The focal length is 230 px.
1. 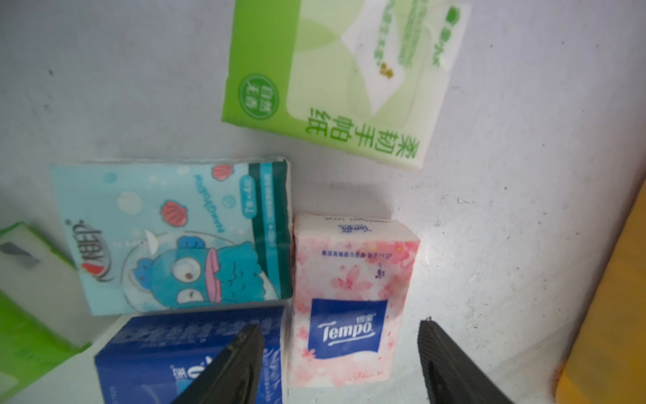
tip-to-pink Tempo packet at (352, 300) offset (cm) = right by 0.9, up by 1.1, forward by 0.4
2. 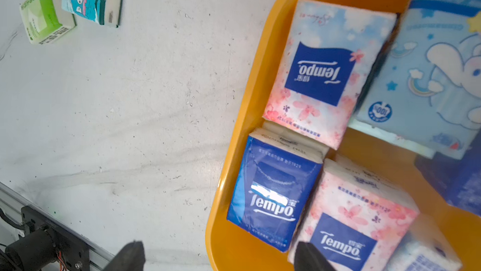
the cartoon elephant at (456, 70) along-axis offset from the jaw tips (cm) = 5.0
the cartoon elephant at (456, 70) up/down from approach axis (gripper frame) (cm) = up by 5.9
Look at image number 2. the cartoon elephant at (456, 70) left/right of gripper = right
